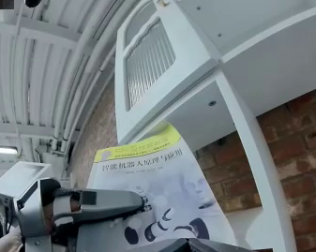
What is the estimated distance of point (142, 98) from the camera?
0.324 meters

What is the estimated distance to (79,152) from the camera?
2.405 metres

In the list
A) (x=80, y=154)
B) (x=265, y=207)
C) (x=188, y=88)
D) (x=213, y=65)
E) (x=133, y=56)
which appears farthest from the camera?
(x=80, y=154)

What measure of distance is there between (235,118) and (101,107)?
1.748m

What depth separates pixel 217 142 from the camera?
489 millimetres

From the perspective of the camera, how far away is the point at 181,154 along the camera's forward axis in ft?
0.761

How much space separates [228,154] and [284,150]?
18.8 centimetres

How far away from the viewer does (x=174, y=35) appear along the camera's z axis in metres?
0.297

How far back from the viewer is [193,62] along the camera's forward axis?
229 millimetres

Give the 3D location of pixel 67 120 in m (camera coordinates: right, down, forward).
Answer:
(-1.370, -0.141, 2.114)

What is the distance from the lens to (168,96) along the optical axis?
0.263 metres

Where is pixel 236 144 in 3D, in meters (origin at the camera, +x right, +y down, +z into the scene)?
(0.266, 0.054, 0.432)

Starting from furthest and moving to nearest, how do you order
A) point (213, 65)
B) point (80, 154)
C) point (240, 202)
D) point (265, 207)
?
point (80, 154)
point (240, 202)
point (213, 65)
point (265, 207)

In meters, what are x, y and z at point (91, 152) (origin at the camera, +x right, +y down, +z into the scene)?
(-0.856, 0.299, 1.770)

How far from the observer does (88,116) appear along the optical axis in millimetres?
2156

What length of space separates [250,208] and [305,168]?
212 mm

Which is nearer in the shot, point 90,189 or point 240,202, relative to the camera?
point 90,189

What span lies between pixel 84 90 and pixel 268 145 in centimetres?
196.6

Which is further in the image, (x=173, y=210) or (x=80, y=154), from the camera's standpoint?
(x=80, y=154)

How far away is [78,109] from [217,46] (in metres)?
2.018

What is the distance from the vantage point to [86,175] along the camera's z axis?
72.62 inches

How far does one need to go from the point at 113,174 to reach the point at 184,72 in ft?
0.676

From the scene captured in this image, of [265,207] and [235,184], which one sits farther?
[235,184]
